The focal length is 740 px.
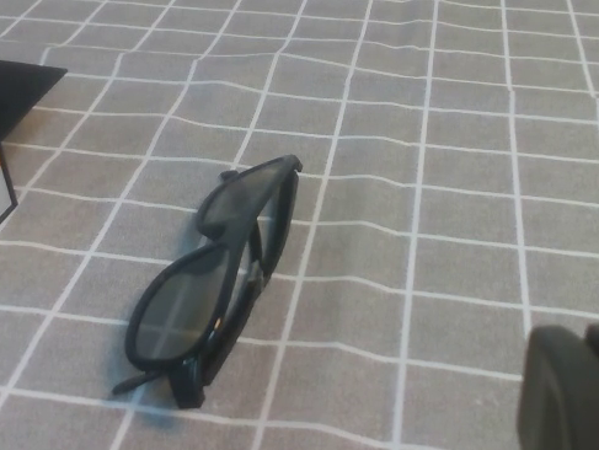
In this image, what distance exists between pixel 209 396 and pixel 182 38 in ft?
1.009

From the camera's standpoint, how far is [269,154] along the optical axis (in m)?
0.403

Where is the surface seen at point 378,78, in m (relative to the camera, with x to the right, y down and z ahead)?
(0.050, -0.093, 0.472)

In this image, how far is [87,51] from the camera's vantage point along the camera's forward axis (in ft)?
1.617

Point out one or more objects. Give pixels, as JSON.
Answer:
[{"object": "glasses", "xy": [210, 280]}]

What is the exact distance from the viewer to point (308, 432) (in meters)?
0.264

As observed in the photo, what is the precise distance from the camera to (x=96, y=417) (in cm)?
26.8

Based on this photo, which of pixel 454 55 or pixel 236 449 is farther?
pixel 454 55

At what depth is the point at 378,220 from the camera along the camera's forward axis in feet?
1.181

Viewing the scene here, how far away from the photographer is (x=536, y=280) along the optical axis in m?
0.329

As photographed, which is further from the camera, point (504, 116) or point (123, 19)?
point (123, 19)

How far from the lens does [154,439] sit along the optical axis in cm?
26.1

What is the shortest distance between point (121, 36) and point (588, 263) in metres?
0.340

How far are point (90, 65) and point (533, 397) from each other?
420mm

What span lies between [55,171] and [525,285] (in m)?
0.240

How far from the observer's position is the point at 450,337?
0.302m

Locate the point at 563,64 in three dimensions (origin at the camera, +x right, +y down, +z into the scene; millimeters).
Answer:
(173, -105, 491)

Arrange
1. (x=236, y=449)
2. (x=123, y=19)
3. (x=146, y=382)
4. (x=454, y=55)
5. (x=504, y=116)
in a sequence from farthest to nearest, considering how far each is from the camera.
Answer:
(x=123, y=19) > (x=454, y=55) > (x=504, y=116) > (x=146, y=382) > (x=236, y=449)
